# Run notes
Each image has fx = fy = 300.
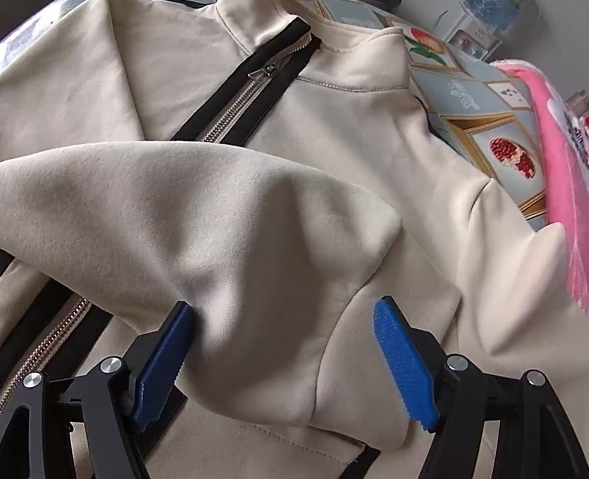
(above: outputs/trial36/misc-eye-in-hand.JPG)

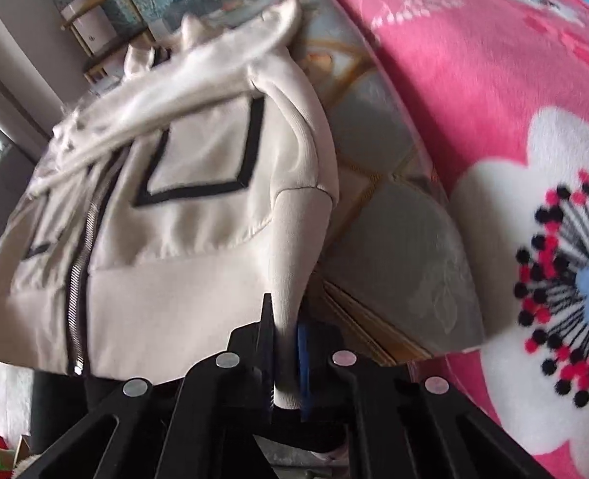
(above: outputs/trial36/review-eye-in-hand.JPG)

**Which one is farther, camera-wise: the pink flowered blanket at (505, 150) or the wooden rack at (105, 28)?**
the wooden rack

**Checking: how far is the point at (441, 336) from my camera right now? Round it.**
13cm

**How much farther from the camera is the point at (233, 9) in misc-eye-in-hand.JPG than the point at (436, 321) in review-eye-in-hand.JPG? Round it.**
7cm

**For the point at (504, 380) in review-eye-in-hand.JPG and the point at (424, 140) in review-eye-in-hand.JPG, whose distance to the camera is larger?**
the point at (424, 140) in review-eye-in-hand.JPG

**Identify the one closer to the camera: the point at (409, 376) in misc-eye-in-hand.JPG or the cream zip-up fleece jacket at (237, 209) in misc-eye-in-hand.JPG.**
the point at (409, 376) in misc-eye-in-hand.JPG

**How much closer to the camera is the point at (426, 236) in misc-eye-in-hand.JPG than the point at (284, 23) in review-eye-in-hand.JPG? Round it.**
12cm

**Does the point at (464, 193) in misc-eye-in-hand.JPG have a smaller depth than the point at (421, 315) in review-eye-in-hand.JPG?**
nope

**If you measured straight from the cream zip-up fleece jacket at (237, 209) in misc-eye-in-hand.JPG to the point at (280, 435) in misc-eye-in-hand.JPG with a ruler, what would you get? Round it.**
11cm

